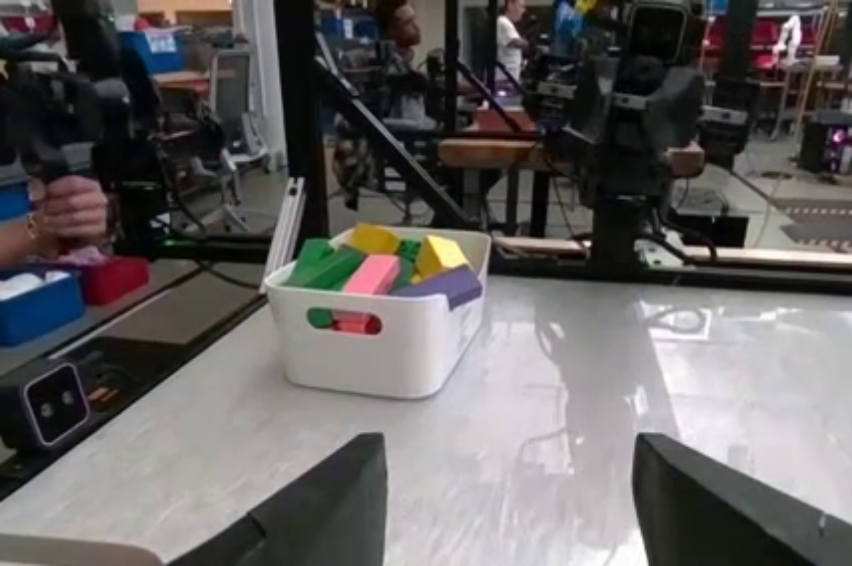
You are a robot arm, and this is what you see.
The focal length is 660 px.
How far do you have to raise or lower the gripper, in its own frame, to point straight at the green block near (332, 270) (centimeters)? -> The TCP, moving up or down in the gripper's frame to center on the green block near (332, 270), needs to go 5.4 centimeters down.
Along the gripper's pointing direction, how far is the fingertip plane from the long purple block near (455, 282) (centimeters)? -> It's 37.5 centimeters.
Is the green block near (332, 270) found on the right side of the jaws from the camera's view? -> No.
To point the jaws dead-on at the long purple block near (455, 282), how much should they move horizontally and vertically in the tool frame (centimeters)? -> It's 0.2 centimeters to the right and 5.9 centimeters down in the gripper's frame.
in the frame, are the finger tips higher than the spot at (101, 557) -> Yes.
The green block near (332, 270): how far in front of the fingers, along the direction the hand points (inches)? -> That'd be 15.6 inches.
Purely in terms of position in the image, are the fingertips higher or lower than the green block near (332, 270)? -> In the image, the fingertips appear lower than the green block near (332, 270).
